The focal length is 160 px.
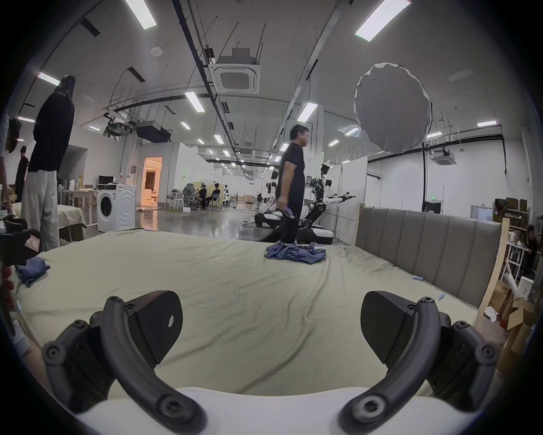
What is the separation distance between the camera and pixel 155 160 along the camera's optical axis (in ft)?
20.095

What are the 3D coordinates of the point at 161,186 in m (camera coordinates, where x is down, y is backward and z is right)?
(-1.446, -6.179, -4.999)

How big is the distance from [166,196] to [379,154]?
11222mm

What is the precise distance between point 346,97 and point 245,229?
629.3 centimetres

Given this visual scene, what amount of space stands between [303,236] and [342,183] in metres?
1.724

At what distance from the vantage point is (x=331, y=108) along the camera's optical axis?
19.287 ft

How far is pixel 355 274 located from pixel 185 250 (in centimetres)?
88.2

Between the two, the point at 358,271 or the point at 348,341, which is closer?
the point at 348,341

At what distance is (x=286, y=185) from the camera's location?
1.604 metres

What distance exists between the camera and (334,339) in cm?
29.7

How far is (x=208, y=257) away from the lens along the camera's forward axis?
748mm

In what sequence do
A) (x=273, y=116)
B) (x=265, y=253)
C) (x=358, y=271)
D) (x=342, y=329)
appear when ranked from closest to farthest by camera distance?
(x=342, y=329), (x=358, y=271), (x=265, y=253), (x=273, y=116)

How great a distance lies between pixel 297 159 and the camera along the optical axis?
164.8cm

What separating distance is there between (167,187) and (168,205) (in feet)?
2.941

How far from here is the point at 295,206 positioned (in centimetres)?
165.7

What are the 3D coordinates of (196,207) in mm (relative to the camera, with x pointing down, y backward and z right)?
(-471, -6581, -3276)

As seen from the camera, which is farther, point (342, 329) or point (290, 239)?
point (290, 239)

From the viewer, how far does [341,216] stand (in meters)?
3.416

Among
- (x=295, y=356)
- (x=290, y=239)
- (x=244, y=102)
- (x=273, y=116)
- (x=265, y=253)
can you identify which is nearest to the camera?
(x=295, y=356)

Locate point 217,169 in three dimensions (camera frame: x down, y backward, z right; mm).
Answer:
(-2547, -7899, -2814)

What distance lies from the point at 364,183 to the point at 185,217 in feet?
16.076

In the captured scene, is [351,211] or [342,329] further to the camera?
[351,211]

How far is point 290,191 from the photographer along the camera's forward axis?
162.3 centimetres
